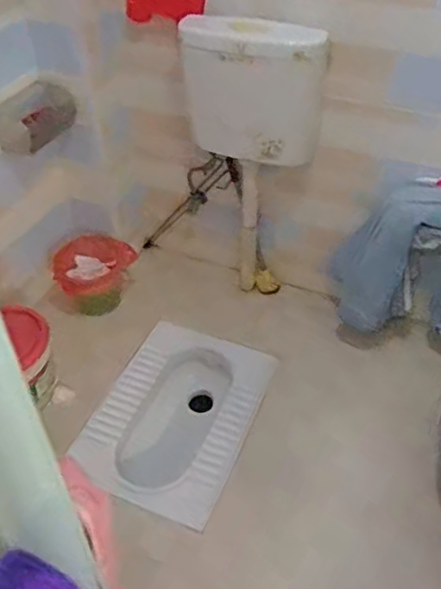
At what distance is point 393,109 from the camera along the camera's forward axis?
1536 mm

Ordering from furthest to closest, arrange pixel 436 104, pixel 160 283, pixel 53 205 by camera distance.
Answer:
pixel 160 283
pixel 53 205
pixel 436 104

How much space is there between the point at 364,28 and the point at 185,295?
1.026 m

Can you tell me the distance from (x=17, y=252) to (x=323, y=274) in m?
0.950

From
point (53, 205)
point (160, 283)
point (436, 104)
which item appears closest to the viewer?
point (436, 104)

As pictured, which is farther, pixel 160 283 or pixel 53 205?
pixel 160 283

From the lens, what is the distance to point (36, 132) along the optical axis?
160.0cm

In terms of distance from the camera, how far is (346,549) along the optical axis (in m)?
1.553

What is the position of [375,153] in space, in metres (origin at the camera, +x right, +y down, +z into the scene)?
(0.461, -0.419, 1.647)

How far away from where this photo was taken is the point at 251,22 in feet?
4.581

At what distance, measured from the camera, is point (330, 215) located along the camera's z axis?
1.789 m

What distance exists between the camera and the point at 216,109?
160.1 centimetres

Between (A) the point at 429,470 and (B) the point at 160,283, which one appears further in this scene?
(B) the point at 160,283

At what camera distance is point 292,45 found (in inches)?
56.31

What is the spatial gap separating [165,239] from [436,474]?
3.530 feet

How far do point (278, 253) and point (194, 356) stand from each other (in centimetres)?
42.8

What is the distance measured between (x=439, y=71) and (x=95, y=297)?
49.62 inches

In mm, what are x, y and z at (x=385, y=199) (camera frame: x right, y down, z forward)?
(496, -287, 1681)

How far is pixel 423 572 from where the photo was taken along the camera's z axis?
1.447m

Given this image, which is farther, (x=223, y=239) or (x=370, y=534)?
(x=223, y=239)

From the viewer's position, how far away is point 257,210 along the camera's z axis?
183.5 cm

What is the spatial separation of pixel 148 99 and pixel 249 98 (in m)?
0.330

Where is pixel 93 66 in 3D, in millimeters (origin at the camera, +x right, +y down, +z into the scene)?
(-353, -635, 1555)
